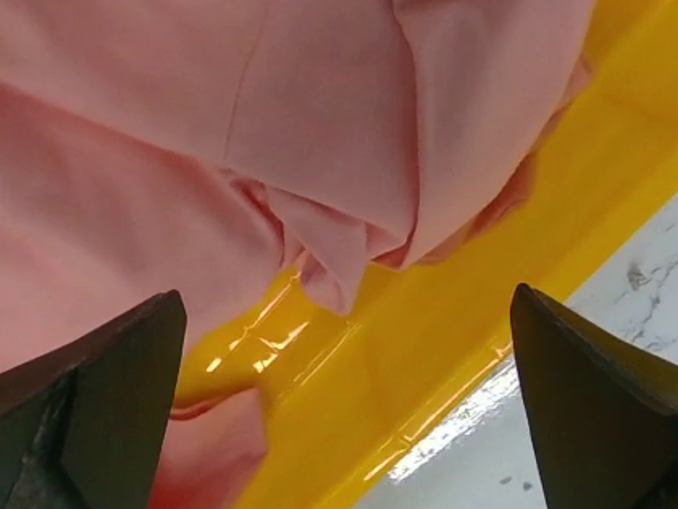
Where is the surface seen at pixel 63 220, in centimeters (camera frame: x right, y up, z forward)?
(-7.5, 0.9, 17.3)

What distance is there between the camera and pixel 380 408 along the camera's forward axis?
21.2 cm

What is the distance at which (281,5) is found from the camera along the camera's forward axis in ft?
0.558

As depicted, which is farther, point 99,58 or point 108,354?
point 99,58

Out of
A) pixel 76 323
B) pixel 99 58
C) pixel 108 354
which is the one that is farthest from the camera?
pixel 76 323

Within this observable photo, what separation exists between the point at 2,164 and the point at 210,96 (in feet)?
0.185

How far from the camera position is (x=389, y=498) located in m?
0.290

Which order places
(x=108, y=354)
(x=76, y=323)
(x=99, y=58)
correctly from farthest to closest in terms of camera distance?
(x=76, y=323)
(x=99, y=58)
(x=108, y=354)

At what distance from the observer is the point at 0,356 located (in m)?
0.206

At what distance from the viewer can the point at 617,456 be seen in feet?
0.300

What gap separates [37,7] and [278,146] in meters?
0.074

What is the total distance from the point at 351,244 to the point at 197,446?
119mm

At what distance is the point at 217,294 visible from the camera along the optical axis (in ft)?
0.631

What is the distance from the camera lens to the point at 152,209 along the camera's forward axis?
0.179 m

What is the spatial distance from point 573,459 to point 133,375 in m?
0.081

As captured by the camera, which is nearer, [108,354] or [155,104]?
[108,354]

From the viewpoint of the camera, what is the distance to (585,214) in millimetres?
184

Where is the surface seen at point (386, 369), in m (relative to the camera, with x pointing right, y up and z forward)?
(0.016, -0.039, 0.220)

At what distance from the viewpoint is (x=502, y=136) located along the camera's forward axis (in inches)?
6.83

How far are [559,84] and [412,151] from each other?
0.045 m

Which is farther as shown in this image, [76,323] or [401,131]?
[76,323]

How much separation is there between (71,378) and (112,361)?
14mm

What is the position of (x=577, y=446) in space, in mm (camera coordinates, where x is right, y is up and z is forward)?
(41, -33, 108)
